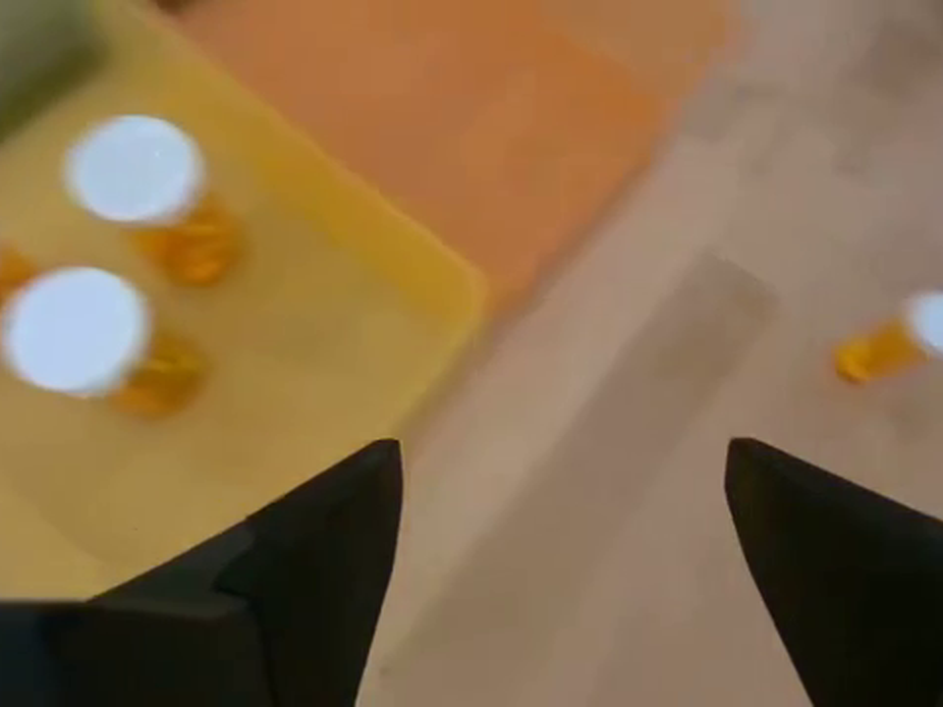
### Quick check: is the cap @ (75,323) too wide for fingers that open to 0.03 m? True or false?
true

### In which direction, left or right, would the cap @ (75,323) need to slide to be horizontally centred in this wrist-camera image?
right

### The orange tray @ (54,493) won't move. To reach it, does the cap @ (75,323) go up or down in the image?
down

